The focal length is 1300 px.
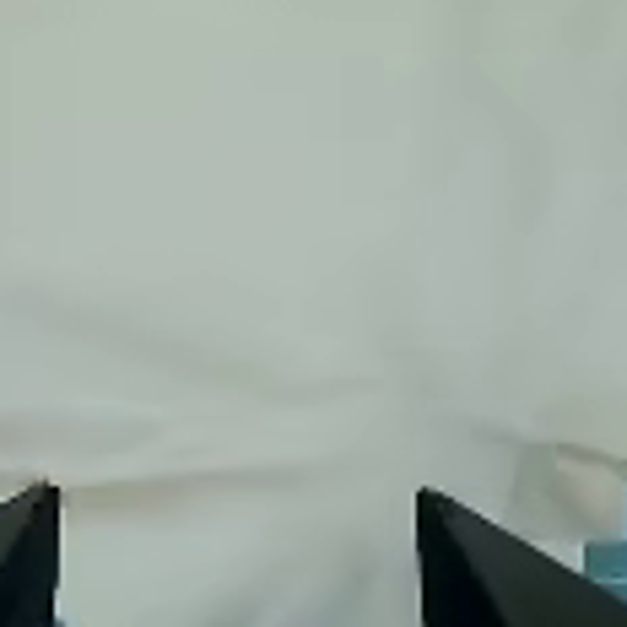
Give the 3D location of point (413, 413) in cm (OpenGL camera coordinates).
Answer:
(2.9, -2.9, -37.5)

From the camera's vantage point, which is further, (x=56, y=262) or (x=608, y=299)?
(x=608, y=299)

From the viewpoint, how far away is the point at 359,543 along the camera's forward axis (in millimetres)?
404

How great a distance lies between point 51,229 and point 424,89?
0.090 metres

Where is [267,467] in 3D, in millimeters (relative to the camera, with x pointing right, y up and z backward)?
(-13, -42, -356)

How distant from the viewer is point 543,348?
0.385 m

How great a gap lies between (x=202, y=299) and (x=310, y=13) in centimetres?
7.2

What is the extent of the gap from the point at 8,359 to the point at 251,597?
140mm

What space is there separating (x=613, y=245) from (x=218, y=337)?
0.124 meters

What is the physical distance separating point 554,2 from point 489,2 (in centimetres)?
1.9

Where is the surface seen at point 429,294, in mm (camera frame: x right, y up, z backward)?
(30, 5, -342)

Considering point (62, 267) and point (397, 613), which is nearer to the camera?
point (62, 267)

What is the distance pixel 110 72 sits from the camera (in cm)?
25.3

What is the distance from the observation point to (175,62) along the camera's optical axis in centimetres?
25.9

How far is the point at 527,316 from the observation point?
37.0 centimetres

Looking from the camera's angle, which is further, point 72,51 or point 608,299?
point 608,299

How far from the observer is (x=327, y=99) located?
28.4 centimetres

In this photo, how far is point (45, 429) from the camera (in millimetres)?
305

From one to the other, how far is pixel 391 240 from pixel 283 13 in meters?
0.075

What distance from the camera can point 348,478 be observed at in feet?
1.245

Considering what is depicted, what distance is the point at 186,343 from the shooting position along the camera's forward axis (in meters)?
0.310
